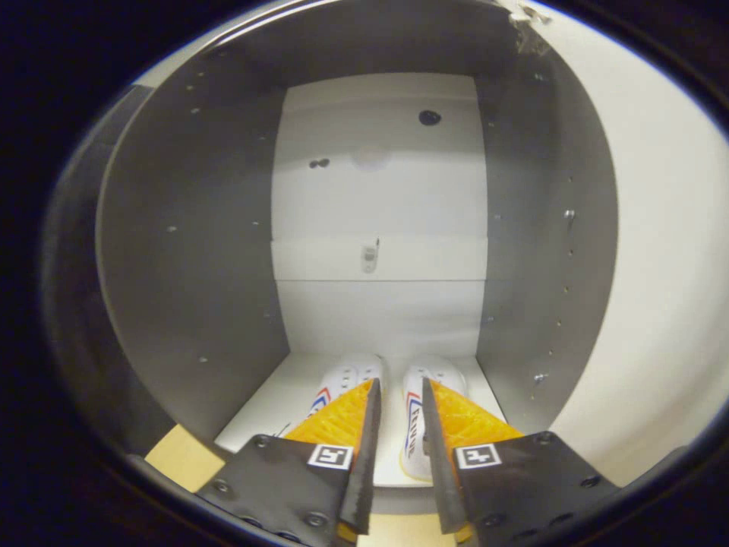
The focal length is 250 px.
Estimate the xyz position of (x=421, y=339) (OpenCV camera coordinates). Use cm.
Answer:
(8.7, 12.0, 37.5)

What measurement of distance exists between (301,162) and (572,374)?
17.65 inches

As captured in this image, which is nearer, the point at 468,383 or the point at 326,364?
the point at 468,383

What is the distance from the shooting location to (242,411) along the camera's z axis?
0.848ft

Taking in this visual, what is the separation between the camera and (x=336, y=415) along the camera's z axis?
10.1cm

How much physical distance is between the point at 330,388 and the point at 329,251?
0.723 ft

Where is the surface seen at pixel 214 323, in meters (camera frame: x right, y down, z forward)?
(-0.181, 0.063, 0.251)

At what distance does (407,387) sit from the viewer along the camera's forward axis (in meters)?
0.281

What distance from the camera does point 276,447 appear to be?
0.211ft

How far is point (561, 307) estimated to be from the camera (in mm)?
134

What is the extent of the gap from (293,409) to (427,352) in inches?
9.20

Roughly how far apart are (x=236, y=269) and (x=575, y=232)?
0.360 m

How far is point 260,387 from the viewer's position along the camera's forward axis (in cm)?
31.8

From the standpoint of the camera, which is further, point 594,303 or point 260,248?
point 260,248

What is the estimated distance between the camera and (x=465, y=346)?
363mm

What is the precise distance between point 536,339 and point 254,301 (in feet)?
1.163

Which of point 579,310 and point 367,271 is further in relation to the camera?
point 367,271

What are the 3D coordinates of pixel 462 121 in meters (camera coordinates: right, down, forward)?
(0.139, -0.282, 0.304)

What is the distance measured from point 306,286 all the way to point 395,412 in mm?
251

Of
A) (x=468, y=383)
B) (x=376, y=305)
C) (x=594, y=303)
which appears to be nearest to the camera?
(x=594, y=303)

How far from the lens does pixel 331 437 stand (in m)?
0.080

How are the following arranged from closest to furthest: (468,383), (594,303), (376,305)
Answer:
(594,303), (468,383), (376,305)

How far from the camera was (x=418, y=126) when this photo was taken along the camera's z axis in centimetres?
32.0
